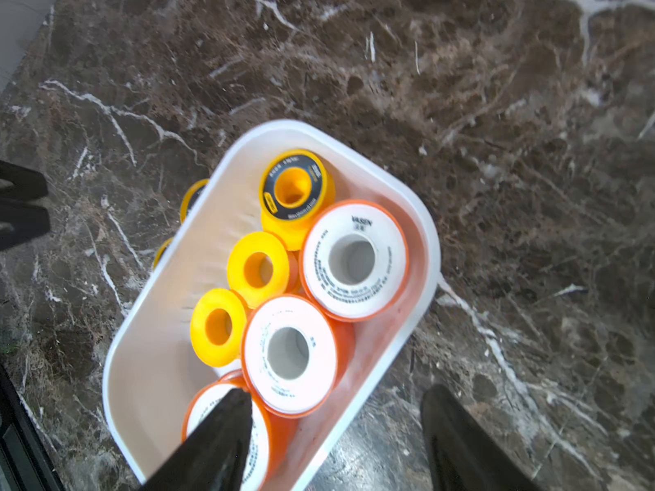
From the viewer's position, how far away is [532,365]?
0.18 meters

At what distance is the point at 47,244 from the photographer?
351 mm

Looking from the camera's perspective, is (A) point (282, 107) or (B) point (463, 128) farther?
(A) point (282, 107)

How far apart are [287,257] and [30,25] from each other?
558mm

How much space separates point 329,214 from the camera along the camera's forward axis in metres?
0.18

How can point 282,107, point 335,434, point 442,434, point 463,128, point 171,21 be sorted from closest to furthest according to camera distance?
point 442,434 < point 335,434 < point 463,128 < point 282,107 < point 171,21

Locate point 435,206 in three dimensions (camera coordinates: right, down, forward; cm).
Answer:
(8.5, -2.8, 21.2)

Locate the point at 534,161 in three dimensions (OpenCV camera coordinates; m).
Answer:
(0.150, -0.057, 0.194)

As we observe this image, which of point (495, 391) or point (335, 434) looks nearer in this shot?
point (335, 434)

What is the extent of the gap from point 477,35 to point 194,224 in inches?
10.23

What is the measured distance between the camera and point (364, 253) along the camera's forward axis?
0.645 ft

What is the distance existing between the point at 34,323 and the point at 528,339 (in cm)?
51.4

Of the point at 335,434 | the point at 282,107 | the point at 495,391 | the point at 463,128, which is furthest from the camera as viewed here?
the point at 282,107

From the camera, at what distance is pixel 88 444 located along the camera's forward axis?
29.4 centimetres

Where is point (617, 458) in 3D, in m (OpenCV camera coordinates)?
(0.177, 0.121, 0.162)

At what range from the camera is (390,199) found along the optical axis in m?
0.17

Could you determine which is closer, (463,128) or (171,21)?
(463,128)

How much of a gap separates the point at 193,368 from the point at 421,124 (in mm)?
284

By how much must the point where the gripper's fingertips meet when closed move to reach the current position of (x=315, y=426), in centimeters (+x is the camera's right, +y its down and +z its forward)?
(-1.2, 7.0, 10.1)

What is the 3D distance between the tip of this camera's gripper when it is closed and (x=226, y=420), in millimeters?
36

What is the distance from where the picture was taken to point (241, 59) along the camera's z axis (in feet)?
0.94

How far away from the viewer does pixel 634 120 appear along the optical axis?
17.8 centimetres

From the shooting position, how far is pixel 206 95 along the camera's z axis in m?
0.30

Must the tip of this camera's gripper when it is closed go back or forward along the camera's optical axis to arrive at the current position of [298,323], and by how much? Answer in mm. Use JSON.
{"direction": "forward", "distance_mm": 86}

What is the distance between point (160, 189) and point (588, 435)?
15.93 inches

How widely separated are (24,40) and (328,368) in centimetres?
63.4

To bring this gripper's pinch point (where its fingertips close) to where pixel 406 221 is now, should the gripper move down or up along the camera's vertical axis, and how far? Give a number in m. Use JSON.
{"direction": "up", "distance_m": 0.064}
